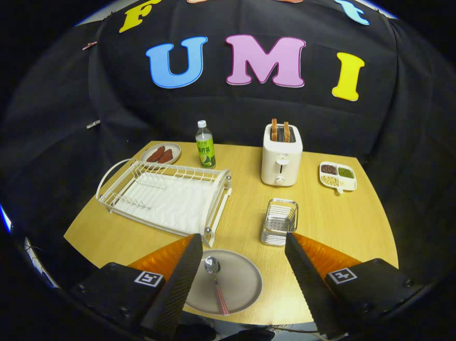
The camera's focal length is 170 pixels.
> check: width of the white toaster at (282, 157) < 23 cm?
yes
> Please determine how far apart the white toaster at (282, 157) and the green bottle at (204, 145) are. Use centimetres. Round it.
They're about 27 cm apart.
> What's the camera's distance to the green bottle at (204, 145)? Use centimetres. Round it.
Roughly 57 cm from the viewpoint.
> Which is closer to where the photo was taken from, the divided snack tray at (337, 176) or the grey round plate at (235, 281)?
The grey round plate is closest.
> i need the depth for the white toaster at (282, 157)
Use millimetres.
Maybe 487 mm.
